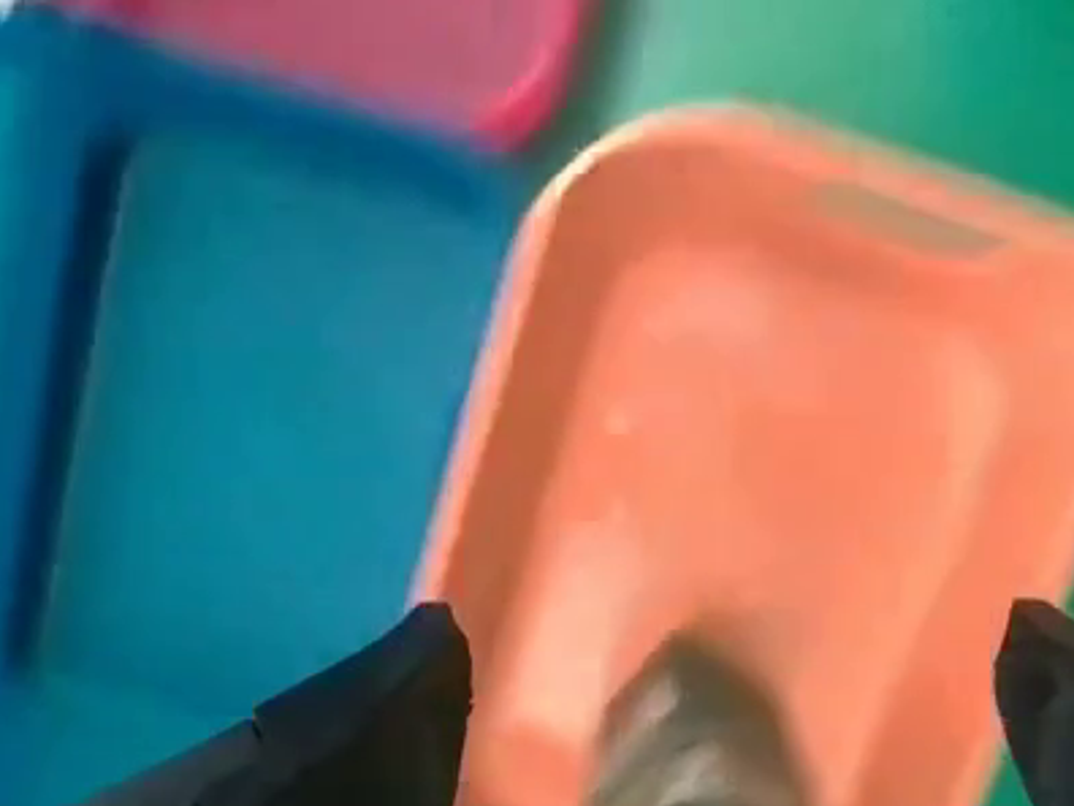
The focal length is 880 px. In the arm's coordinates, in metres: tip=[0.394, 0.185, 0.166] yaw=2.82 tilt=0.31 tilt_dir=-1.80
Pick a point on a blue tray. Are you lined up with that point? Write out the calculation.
Blue tray: at (47, 465)
Going straight down, the gripper lands at: (702, 541)
Error right in the image ≈ -0.190 m
Error up in the image ≈ 0.023 m
Image right, in the arm's axes = (cos(yaw), sin(yaw)) = (cos(2.82), sin(2.82)) = (-0.949, 0.316)
Image up, in the arm's axes = (-sin(yaw), cos(yaw)) = (-0.316, -0.949)
Move = error right * image right + error up * image up = -0.190 * (-0.949, 0.316) + 0.023 * (-0.316, -0.949) = (0.173, -0.082) m
Target = tip + move = (0.394, 0.185) + (0.173, -0.082) = (0.567, 0.103) m
Length of the move = sqrt(0.173^2 + (-0.082)^2) = 0.191 m
Lined up (within 0.02 m)? 0.191 >= 0.02, so no
